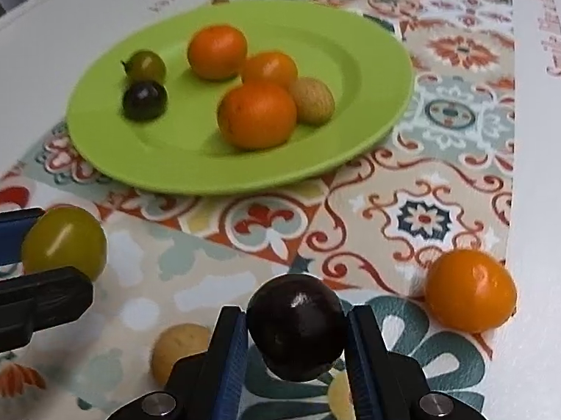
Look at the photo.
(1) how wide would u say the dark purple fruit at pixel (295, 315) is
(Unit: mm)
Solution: 24
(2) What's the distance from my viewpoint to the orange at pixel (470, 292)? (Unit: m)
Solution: 0.155
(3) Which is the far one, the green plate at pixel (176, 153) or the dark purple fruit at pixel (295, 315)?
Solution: green plate
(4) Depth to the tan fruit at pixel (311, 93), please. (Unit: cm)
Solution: 23.9
